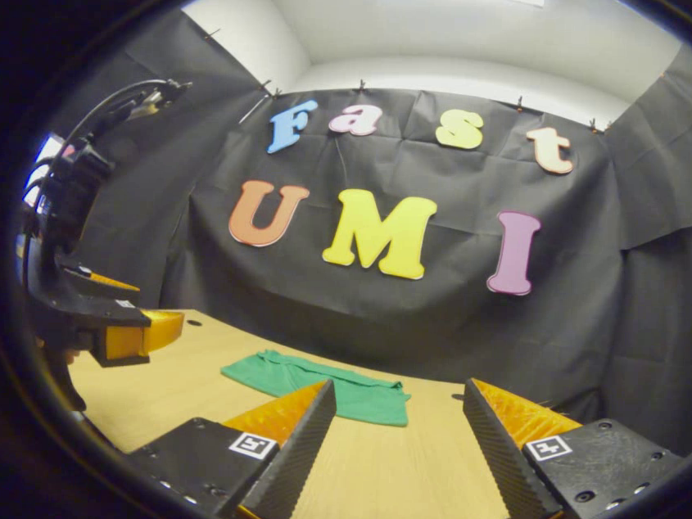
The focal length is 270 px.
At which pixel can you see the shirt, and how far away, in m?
[309,376], 0.610 m

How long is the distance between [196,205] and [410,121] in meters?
1.037

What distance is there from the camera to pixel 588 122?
725 mm

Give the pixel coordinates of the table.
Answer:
(386, 489)

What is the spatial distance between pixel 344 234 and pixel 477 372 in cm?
71.2

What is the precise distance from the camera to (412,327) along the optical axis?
2.619ft

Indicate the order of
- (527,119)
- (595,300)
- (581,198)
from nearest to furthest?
(595,300), (581,198), (527,119)

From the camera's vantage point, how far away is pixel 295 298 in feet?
2.939

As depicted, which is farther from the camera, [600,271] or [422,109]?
[422,109]

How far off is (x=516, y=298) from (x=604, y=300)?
0.360 m

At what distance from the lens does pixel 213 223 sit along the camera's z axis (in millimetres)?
1011

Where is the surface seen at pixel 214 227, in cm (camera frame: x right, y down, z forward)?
(-56.5, -15.0, 100.5)

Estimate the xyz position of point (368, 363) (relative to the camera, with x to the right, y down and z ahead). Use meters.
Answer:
(0.062, 0.398, 0.828)

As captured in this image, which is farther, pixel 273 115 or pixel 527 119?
pixel 273 115

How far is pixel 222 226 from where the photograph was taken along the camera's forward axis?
1.009 metres

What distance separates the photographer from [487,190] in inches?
32.53

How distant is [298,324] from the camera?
88.9 cm

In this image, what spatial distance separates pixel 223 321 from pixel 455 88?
1.642 metres

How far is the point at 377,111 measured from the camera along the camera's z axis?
105.7 cm
